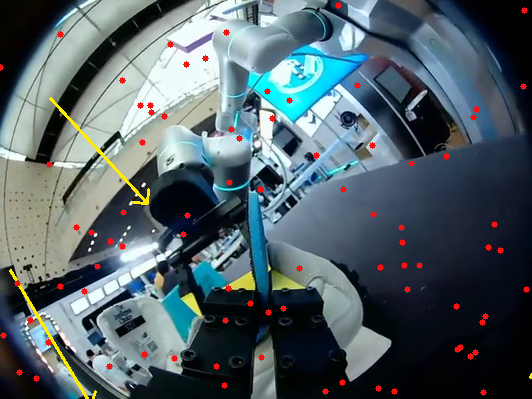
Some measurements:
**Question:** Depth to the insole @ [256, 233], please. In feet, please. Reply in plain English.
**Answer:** Roughly 0.3 ft.

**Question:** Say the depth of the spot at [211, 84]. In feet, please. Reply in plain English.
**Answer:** The spot at [211, 84] sits about 15.5 ft away.

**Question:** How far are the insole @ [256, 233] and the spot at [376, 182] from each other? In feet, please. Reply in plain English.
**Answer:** Straight line: 1.2 ft.

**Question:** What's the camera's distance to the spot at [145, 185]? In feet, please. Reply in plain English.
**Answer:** Maybe 18.1 ft.

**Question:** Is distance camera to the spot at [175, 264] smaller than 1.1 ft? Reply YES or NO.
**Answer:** YES

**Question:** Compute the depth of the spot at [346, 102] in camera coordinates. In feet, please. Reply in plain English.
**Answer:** 8.5 ft or so.

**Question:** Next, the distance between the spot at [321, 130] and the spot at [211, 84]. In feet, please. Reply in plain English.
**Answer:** About 12.9 ft, straight-line.

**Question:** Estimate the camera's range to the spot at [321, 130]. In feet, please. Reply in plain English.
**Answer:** The camera is 12.8 ft from the spot at [321, 130].

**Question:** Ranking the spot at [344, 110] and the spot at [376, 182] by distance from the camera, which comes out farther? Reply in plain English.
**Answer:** The spot at [344, 110], by depth.

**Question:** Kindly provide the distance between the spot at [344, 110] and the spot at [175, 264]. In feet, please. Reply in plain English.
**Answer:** Looks like 11.7 ft.

